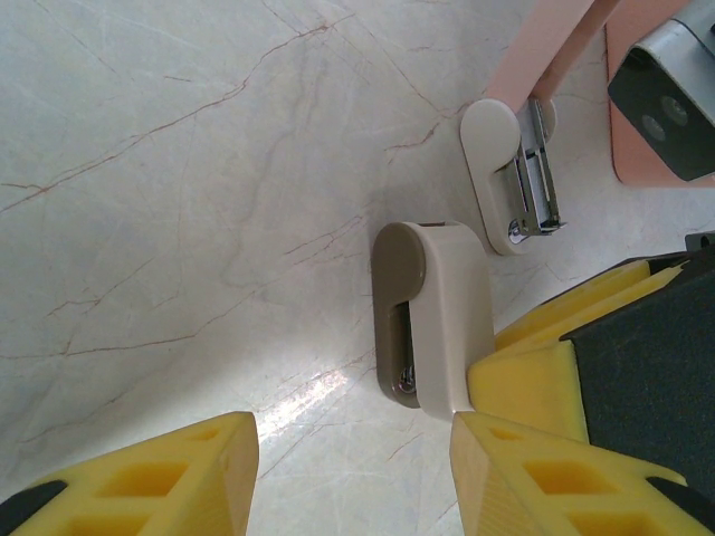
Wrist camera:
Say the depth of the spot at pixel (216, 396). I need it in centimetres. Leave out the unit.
12.6
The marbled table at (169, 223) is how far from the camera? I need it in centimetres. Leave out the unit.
11.8
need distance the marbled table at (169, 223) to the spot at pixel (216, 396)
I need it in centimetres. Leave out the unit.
5.1
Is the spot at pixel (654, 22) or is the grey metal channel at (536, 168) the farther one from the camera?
spot at pixel (654, 22)
